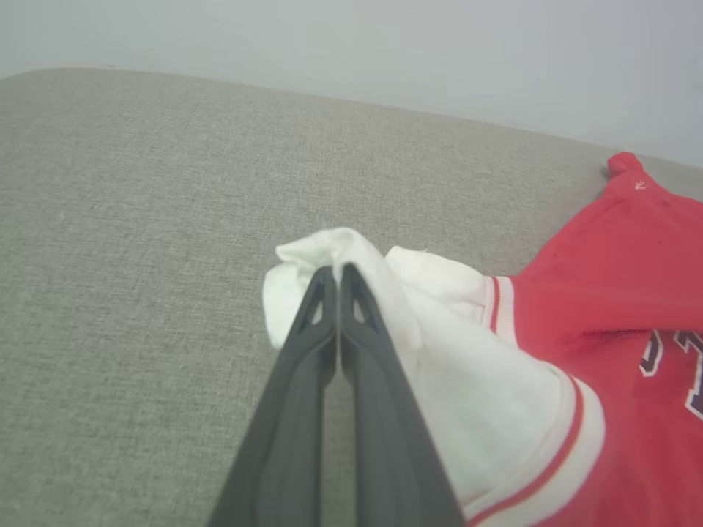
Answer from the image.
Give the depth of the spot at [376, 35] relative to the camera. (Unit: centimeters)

Approx. 48.4 centimeters.

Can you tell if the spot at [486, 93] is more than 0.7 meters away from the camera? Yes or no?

No.

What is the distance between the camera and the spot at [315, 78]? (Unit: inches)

Approx. 20.7 inches.

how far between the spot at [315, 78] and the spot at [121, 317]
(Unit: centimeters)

Approx. 47.7 centimeters.

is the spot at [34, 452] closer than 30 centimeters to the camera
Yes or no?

Yes.

